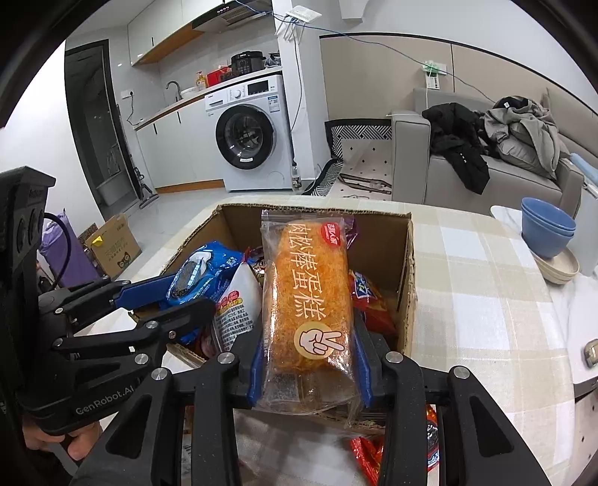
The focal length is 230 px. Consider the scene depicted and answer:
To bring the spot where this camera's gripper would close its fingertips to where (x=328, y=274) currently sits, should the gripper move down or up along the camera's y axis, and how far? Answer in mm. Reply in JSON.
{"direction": "up", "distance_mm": 28}

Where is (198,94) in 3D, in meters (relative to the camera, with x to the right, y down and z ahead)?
(-0.941, -1.436, 1.458)

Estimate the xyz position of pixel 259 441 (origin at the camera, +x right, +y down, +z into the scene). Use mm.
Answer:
(-39, 154, 145)

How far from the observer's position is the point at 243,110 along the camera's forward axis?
138.0cm

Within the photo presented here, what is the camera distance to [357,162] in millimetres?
2058

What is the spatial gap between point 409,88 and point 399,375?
7.301ft

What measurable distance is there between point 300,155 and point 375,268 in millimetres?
1561

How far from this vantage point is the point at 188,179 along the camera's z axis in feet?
7.253

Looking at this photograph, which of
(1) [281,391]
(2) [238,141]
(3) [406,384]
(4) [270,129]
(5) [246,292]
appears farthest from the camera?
(2) [238,141]

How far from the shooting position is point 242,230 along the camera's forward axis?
0.246 meters

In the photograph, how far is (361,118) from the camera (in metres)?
1.793

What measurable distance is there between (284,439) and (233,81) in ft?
6.542

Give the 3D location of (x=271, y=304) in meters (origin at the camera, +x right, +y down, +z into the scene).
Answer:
(-0.015, 0.021, 0.102)

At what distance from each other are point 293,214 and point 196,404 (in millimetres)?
124

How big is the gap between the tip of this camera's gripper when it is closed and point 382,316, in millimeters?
59

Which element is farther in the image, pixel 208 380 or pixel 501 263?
pixel 501 263

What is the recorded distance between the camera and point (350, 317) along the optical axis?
3.97 inches

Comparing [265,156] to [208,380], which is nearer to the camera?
[208,380]

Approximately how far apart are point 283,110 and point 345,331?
1674mm

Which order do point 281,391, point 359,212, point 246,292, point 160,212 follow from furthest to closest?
point 160,212
point 359,212
point 246,292
point 281,391

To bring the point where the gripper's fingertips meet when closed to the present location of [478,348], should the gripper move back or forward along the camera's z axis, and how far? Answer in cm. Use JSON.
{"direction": "forward", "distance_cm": 4.7}

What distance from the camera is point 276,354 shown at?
0.290 ft

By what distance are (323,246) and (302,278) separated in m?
0.026

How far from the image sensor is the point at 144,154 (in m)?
2.170

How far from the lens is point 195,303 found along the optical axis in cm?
12.2

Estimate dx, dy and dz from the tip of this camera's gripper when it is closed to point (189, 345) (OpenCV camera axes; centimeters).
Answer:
(-8.2, 2.4, 0.8)

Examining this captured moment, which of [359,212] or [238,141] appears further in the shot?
[238,141]
